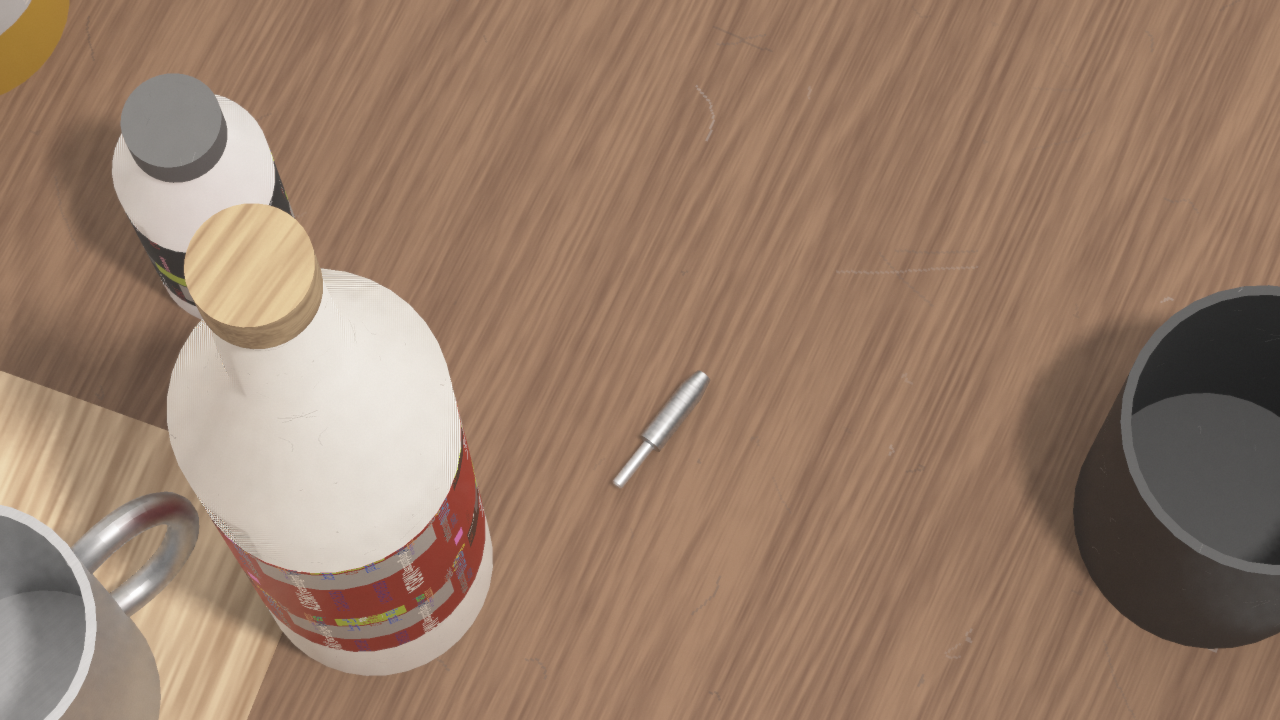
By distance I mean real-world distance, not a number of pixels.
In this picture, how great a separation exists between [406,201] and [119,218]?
97 millimetres

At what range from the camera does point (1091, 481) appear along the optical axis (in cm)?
92.3

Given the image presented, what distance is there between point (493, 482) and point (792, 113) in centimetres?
16.4

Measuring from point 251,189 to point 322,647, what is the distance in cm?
14.4

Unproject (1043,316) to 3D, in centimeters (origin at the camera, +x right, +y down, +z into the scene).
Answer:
(13.5, -1.5, 98.5)

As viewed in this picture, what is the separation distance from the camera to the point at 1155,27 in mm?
1015

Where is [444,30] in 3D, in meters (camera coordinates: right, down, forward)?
(-0.067, -0.114, 1.018)

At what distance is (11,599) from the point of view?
0.96 metres

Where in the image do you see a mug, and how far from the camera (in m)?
(59,619), 0.955 m

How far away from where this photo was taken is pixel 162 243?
914 millimetres

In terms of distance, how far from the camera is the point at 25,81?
1.01m

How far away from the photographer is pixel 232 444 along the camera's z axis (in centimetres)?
75.1

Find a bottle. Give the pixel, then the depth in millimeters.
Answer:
(187, 169), 876 millimeters

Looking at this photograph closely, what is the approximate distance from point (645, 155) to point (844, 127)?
0.07 m

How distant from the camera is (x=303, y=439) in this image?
0.74 metres

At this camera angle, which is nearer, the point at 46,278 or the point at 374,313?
the point at 374,313

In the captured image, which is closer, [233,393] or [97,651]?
[233,393]

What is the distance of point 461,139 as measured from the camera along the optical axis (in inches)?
39.60

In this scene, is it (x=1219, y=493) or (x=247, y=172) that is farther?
(x=1219, y=493)
